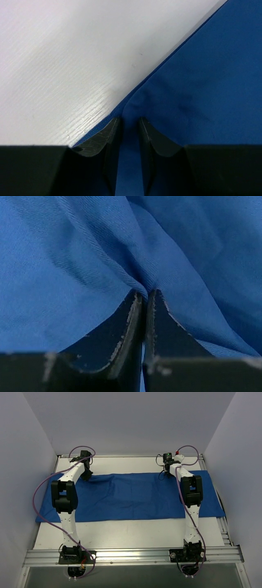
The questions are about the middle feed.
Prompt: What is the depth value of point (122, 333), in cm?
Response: 9.4 cm

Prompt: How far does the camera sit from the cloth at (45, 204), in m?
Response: 0.171 m

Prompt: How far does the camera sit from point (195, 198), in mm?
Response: 170 mm

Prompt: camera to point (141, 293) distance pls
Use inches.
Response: 5.7 in

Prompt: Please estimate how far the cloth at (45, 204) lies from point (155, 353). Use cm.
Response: 12.1 cm

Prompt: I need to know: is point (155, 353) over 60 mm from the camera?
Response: yes

